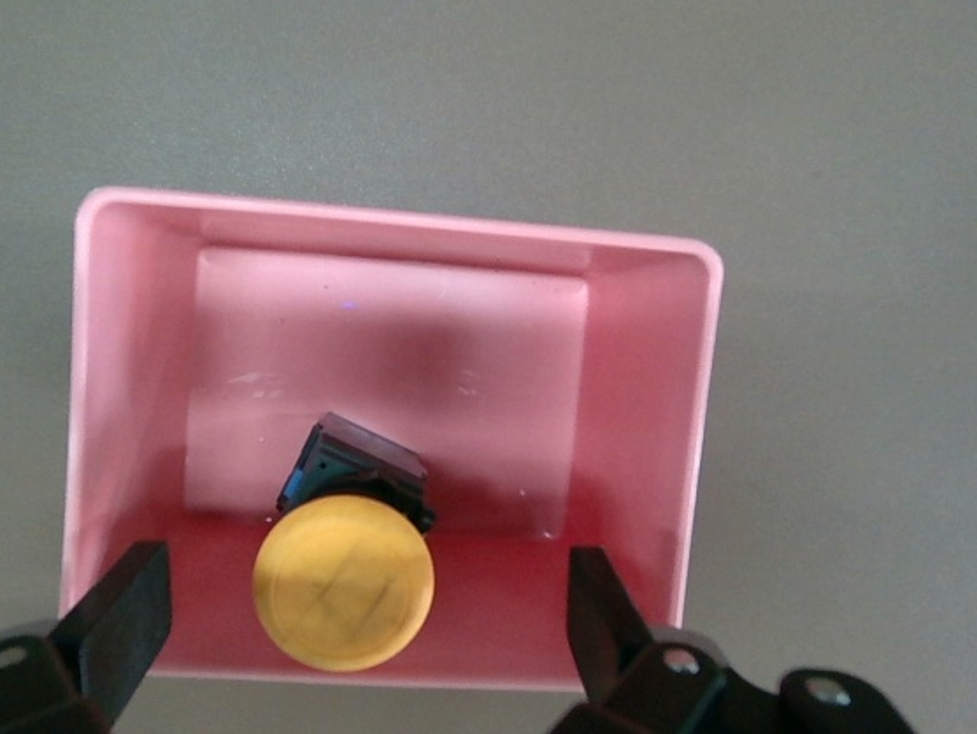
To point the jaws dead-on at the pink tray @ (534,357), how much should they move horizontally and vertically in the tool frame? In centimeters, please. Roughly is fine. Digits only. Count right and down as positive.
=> [5, -4]
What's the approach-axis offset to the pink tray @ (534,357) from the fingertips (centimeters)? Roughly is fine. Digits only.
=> 7
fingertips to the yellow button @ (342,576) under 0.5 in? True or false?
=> false
